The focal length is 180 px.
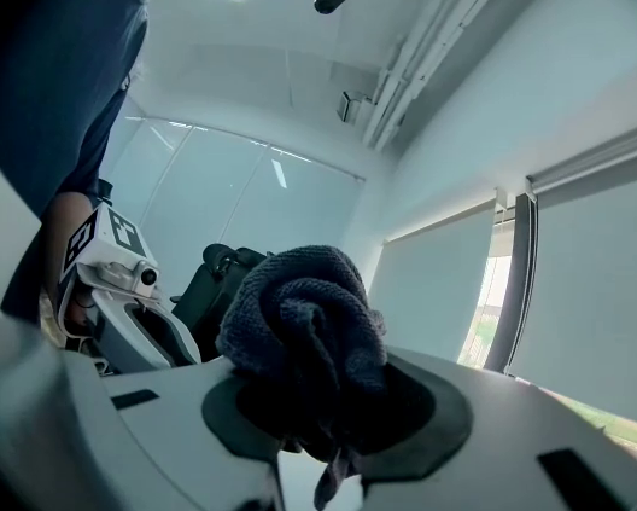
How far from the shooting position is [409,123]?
164.1cm

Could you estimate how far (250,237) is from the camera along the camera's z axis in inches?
69.56

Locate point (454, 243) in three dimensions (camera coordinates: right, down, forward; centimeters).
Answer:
(62.6, -5.9, 70.7)

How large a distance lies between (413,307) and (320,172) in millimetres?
1601

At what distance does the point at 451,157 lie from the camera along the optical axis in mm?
718

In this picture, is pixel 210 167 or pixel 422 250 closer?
pixel 422 250

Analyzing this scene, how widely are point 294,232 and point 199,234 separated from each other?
3.250 feet

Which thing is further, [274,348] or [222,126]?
[222,126]

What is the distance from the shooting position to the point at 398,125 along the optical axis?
1555mm

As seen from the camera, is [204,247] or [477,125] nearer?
[477,125]

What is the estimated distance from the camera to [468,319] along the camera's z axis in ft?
1.58

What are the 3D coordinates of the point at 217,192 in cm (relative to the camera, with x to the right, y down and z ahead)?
(-107.0, -65.3, 179.0)

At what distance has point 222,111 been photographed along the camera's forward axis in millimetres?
1855

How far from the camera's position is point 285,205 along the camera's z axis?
180.8cm

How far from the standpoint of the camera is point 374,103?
1509 millimetres

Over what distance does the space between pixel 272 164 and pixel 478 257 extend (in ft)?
6.44

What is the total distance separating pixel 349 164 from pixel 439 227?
1339 millimetres
